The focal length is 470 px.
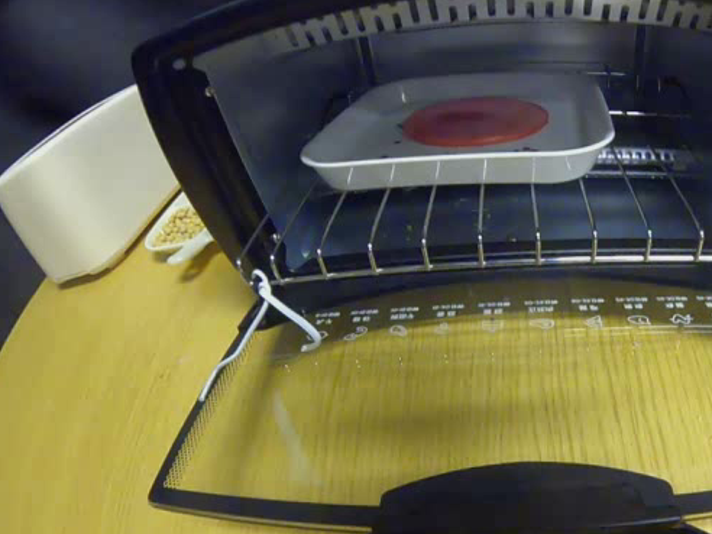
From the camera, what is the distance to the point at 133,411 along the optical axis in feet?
0.882

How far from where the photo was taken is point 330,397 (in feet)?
0.736

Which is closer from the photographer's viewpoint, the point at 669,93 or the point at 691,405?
the point at 691,405

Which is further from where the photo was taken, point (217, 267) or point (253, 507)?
point (217, 267)

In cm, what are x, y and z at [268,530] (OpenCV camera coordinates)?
(-4.9, 12.6, 17.9)

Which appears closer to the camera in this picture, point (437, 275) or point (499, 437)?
point (499, 437)

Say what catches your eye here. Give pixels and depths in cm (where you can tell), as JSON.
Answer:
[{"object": "wire rack", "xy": [488, 223]}, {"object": "white tray", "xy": [459, 158]}, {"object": "small bowl", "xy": [180, 229], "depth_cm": 40.3}, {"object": "white rounded container", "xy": [75, 194]}]

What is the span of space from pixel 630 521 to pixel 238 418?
0.195 meters

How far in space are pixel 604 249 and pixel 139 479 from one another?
27.9 centimetres

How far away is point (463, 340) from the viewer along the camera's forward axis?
226 millimetres

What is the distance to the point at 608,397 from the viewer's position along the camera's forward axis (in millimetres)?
175

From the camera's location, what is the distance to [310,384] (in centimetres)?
23.5

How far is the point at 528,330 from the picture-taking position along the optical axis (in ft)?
0.715

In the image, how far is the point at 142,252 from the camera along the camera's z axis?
0.434 metres

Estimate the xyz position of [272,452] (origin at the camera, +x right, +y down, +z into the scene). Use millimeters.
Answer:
(-45, 96, 210)

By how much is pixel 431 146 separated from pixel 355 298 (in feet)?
0.316

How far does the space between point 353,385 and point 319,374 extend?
22 millimetres

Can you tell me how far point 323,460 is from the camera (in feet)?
0.647
